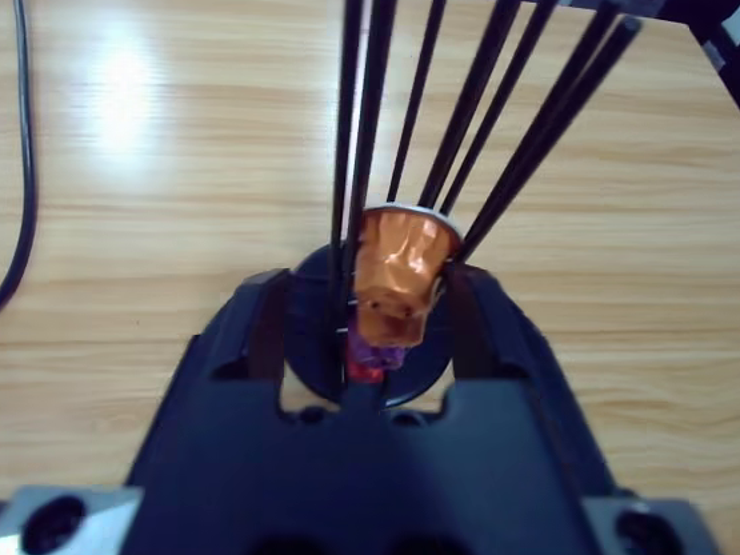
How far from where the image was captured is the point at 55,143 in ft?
0.889

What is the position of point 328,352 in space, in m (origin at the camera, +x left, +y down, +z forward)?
(0.024, 0.043, 0.224)

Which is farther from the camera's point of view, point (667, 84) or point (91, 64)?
point (667, 84)

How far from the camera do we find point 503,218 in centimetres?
29.9

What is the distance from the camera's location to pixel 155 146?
11.11 inches

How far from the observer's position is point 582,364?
0.255 metres

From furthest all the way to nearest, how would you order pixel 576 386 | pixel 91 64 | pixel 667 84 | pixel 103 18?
1. pixel 667 84
2. pixel 103 18
3. pixel 91 64
4. pixel 576 386

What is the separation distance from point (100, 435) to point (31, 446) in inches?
1.31

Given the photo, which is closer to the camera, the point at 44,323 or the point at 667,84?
the point at 44,323

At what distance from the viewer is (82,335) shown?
0.218m

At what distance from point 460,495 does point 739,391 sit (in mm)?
326

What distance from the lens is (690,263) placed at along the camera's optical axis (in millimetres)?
306

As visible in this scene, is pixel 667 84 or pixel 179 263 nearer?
pixel 179 263

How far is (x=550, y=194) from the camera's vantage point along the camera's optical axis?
0.317 metres

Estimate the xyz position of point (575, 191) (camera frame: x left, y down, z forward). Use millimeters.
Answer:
(-163, -68, 322)

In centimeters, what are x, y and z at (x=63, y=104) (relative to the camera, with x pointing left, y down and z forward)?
(22.6, -12.8, 28.7)

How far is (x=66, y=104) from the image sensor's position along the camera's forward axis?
287 mm

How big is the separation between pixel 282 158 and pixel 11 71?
0.222m

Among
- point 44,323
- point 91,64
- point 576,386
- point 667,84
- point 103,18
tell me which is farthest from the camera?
point 667,84

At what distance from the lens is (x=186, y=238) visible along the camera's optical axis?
0.254m

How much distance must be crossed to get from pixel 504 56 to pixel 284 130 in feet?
0.751

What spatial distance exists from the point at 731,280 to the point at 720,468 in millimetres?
147

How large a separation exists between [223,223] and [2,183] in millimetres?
147
